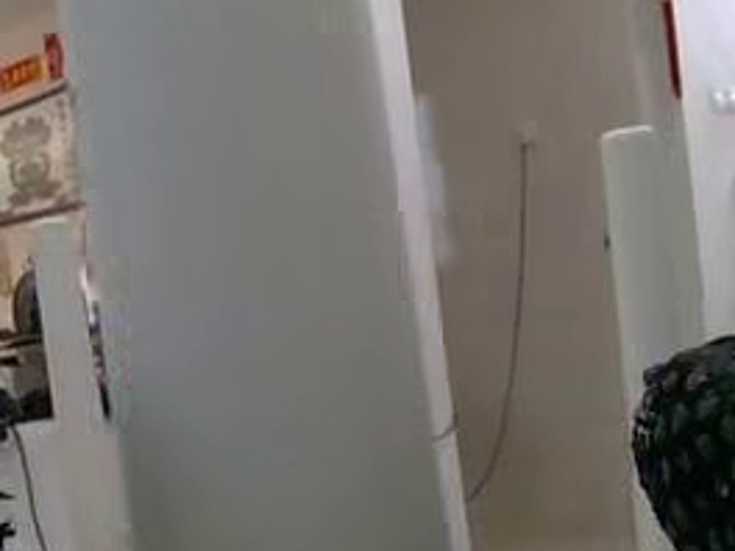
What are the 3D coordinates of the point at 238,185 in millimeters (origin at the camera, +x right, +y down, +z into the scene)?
(-11, -8, 94)

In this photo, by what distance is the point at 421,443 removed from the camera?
10.2 centimetres

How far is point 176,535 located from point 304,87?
4.0 cm

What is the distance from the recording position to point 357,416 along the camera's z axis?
9.7cm

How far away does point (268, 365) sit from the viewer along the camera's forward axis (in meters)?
0.094

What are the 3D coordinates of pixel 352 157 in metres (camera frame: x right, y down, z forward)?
(-0.001, -0.010, 0.099)

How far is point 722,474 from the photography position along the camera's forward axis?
0.088 metres

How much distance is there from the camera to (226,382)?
0.094 metres

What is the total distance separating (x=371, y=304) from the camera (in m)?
0.098

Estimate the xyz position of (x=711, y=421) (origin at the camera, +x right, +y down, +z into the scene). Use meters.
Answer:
(0.026, 0.011, 0.091)

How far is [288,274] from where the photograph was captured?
95mm

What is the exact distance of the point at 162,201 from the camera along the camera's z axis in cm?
9.5

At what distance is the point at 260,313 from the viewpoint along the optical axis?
94mm
